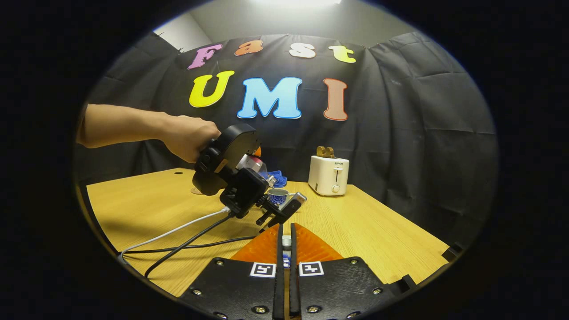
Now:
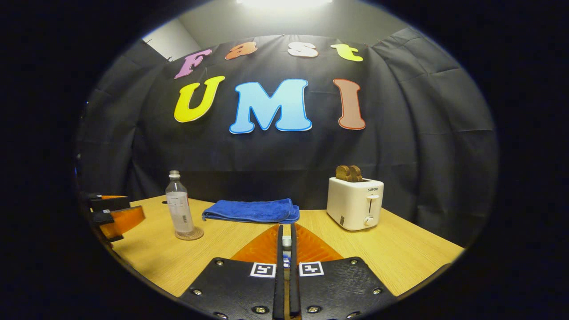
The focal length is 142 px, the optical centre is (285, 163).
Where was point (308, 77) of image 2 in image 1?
[303, 76]
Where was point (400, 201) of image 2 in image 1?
[372, 184]
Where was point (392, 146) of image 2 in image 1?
[369, 136]
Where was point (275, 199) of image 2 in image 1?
[268, 171]
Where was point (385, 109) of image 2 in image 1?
[368, 105]
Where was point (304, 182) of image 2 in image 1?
[292, 158]
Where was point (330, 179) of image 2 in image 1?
[312, 157]
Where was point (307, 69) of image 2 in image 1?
[304, 69]
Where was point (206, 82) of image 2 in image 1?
[218, 74]
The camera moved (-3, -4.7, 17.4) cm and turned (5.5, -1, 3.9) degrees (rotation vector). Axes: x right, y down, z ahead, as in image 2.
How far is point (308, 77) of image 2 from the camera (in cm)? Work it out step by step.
Same point in image 1: (303, 76)
Lens distortion: too large to triangulate
Depth ≈ 59.0 cm
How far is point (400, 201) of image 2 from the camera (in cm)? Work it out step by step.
Same point in image 1: (372, 184)
Lens distortion: too large to triangulate
Depth ≈ 49.6 cm
